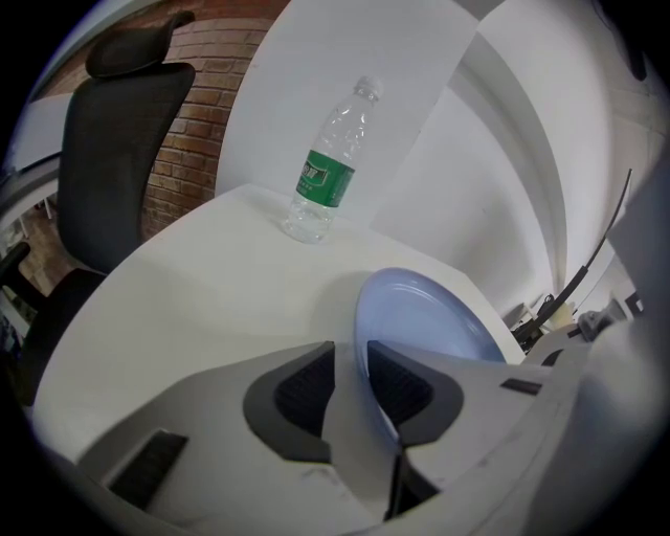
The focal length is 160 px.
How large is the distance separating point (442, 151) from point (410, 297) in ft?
1.889

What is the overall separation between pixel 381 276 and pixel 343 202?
0.254 metres

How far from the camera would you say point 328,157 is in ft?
0.521

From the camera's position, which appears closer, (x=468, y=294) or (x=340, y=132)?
(x=340, y=132)

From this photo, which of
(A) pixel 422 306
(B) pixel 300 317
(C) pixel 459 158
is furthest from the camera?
(C) pixel 459 158

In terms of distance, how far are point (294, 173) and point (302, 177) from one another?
181 mm

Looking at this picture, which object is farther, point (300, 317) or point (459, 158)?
point (459, 158)

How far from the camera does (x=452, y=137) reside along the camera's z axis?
40.1cm

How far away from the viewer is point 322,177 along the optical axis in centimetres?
17.0

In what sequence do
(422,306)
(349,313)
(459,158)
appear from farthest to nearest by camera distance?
(459,158), (422,306), (349,313)

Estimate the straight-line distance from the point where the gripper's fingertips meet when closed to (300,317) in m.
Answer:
0.055

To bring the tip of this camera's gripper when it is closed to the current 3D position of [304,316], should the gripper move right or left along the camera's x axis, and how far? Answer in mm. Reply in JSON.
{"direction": "left", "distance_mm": 43}

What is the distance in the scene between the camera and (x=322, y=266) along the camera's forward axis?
0.213 meters

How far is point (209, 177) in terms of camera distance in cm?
45.8

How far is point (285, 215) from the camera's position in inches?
10.96

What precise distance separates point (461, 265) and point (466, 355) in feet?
2.595

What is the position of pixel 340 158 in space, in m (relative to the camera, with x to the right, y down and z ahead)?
(0.000, -0.125, 0.165)

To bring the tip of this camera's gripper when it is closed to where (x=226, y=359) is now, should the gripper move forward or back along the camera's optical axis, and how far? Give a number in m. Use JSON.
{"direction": "back", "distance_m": 0.024}

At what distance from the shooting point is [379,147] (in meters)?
0.294

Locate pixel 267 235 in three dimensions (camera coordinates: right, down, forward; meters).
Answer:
(-0.106, -0.043, 0.213)

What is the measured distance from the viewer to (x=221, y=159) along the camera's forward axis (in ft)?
0.897

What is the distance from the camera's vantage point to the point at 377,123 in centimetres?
26.2

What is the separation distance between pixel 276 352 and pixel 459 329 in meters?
0.250

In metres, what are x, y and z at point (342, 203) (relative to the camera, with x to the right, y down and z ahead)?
(0.004, -0.150, 0.371)

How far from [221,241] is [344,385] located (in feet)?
0.674

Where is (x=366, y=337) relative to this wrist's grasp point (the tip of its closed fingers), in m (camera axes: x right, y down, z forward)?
(0.017, 0.017, 0.034)

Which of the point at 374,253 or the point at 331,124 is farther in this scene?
the point at 374,253
